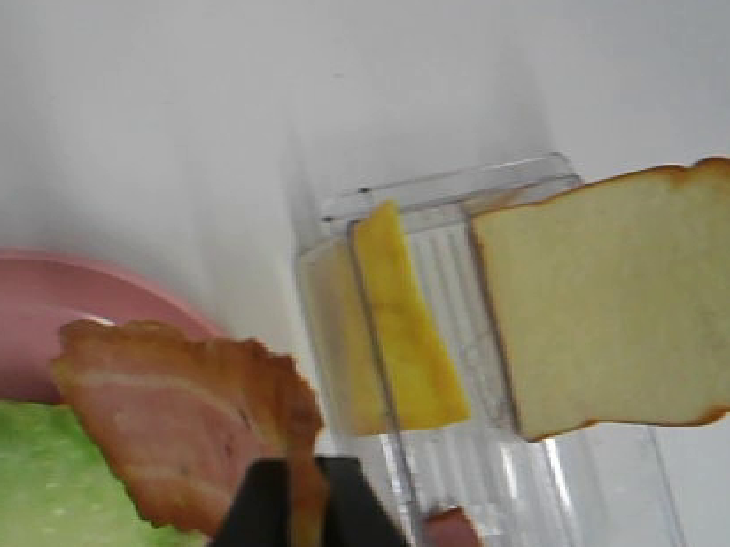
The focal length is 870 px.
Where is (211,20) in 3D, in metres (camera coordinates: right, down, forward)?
(-0.064, -0.106, 0.366)

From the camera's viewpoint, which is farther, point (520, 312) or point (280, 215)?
point (520, 312)

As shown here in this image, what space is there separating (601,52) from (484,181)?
0.168 m

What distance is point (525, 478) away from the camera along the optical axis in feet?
1.374

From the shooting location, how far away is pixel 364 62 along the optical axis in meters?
0.408

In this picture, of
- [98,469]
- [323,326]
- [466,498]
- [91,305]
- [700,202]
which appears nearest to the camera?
[98,469]

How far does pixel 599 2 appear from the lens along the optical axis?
1.665 ft

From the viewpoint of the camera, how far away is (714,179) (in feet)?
1.111

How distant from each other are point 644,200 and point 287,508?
288 millimetres

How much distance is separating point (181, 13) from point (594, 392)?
0.773ft

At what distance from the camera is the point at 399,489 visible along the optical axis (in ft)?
1.060

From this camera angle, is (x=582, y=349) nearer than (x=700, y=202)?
No

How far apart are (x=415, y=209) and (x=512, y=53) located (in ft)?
0.477

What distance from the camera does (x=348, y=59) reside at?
0.403 m

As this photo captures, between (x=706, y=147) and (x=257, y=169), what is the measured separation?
305 mm

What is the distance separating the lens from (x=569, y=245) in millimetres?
384

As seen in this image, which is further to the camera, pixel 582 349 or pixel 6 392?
pixel 582 349

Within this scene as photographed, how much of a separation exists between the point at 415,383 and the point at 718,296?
123mm

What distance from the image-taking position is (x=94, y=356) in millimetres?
192

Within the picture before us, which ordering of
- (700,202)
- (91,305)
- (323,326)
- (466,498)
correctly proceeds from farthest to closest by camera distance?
(466,498) > (323,326) > (700,202) > (91,305)

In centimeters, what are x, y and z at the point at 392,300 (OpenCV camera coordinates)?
(1.0, 0.9, 30.7)

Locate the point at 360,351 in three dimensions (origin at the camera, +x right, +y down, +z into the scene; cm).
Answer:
(-0.2, 3.0, 33.7)

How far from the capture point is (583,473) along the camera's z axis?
0.440 metres
